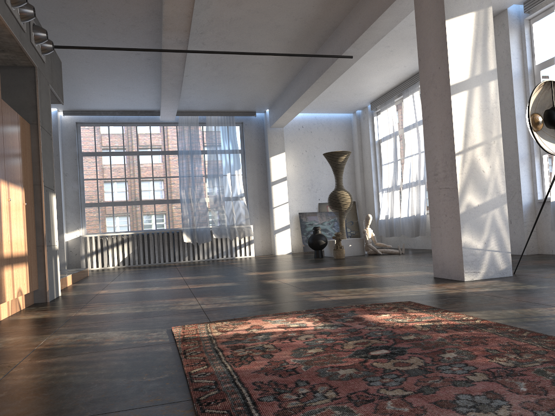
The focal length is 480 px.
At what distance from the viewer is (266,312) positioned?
378 cm

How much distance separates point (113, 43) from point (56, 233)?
367 centimetres

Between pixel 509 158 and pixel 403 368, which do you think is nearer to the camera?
pixel 403 368

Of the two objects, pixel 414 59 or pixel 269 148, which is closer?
pixel 414 59

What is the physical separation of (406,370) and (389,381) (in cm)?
16

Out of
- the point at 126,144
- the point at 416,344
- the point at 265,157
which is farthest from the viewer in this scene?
the point at 265,157

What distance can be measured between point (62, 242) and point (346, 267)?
7668mm

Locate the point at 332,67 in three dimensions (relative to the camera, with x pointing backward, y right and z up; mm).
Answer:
(-8483, 609, 2671)

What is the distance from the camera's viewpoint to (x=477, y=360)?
209cm

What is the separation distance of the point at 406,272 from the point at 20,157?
4.62 metres

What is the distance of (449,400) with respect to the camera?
1.65 m

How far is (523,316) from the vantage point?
2.98 metres

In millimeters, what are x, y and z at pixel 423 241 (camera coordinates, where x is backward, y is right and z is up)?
(-11218, 2937, -546)

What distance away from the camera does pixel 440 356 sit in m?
2.18

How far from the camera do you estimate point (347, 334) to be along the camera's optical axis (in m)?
2.73

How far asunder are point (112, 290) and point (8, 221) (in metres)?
2.04

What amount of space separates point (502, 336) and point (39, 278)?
4972 mm

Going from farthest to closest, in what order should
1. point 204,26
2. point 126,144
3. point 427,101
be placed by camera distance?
point 126,144 → point 204,26 → point 427,101

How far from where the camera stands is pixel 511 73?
7.70m

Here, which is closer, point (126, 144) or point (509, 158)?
point (509, 158)

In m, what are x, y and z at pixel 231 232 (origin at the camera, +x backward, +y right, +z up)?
(-12.29, -1.71, -0.36)

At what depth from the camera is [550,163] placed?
24.6 feet

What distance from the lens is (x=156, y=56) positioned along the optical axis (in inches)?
345
